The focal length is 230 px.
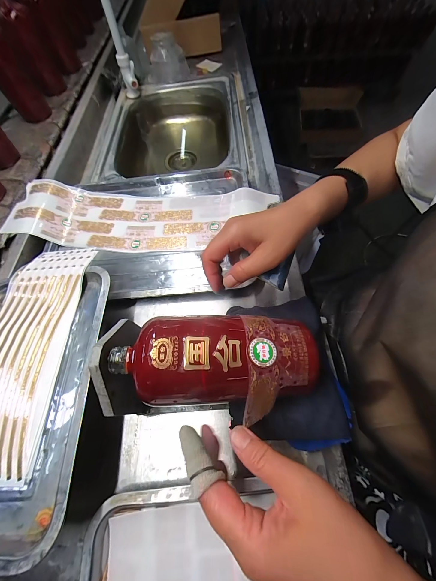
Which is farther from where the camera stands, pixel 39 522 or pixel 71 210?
pixel 71 210

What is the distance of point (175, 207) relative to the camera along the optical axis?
0.465m

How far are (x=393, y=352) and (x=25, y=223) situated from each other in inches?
23.51

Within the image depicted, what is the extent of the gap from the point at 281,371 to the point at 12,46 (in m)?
0.967

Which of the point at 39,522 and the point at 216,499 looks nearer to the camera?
the point at 216,499

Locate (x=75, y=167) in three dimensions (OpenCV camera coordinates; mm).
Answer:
(-367, -315, 586)

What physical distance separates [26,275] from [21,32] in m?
0.750

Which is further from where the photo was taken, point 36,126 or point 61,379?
point 36,126

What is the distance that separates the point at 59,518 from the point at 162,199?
485mm

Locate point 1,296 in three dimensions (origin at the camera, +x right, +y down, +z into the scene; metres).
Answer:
(-0.333, 0.010, 0.350)

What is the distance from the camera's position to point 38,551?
19.4 cm

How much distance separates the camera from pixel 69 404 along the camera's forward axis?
0.261 meters

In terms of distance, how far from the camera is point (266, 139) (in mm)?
536

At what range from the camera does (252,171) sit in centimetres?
49.1

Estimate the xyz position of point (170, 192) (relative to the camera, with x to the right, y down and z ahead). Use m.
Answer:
(-0.101, -0.210, 0.488)

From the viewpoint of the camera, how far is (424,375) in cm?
17.6

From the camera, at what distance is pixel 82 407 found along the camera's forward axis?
0.245 meters

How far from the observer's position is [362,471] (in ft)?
1.040

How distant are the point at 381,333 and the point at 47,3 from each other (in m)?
1.257

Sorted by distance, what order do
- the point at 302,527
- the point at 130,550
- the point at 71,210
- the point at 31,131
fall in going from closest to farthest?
the point at 302,527 → the point at 130,550 → the point at 71,210 → the point at 31,131

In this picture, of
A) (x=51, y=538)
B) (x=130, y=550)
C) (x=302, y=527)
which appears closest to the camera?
(x=302, y=527)

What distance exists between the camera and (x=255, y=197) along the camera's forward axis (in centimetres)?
43.7

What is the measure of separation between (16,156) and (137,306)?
1.789ft
